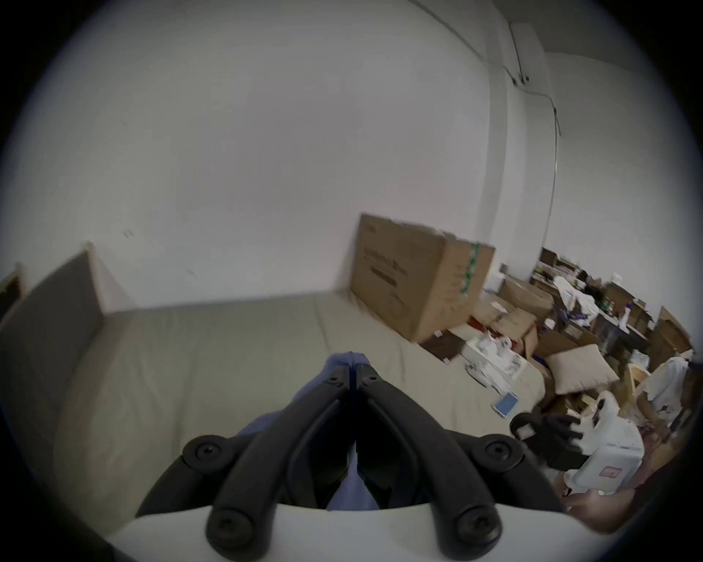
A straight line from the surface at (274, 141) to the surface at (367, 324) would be 98 centimetres long.
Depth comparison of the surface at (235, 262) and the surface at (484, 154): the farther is the surface at (484, 154).
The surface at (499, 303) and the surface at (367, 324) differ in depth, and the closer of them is the surface at (367, 324).
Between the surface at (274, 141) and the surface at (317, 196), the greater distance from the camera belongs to the surface at (317, 196).
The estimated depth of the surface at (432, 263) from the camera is 75 centimetres.
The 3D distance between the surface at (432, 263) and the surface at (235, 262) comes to 90 centimetres.
